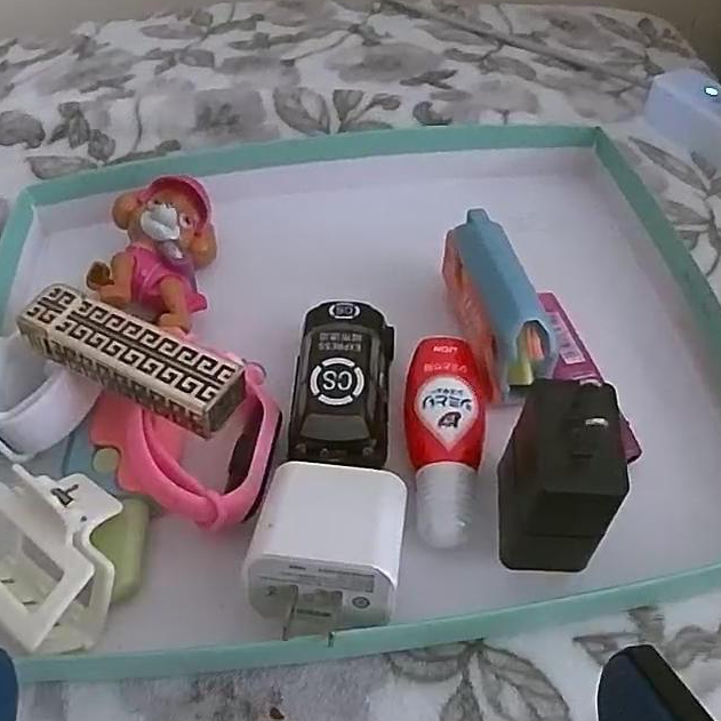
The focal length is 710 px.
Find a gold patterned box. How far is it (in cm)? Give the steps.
Position in the image: (134, 354)
Edge pixels: (114, 394), (147, 321)
Span in pixels = sqrt((147 - 114)^2 + (394 - 321)^2) = 80 px
Real span ≈ 2.5 cm
Depth = focal length * real span / span in pixels = 710 * 2.5 / 80 = 22.2 cm
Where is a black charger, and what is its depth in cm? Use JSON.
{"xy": [558, 486], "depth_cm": 17.8}
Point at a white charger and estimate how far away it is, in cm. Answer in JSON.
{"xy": [325, 545], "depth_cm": 18.7}
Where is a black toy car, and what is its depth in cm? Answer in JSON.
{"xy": [342, 379], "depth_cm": 22.8}
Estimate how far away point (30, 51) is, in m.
0.478
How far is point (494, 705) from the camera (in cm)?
19.6
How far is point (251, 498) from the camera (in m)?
0.218
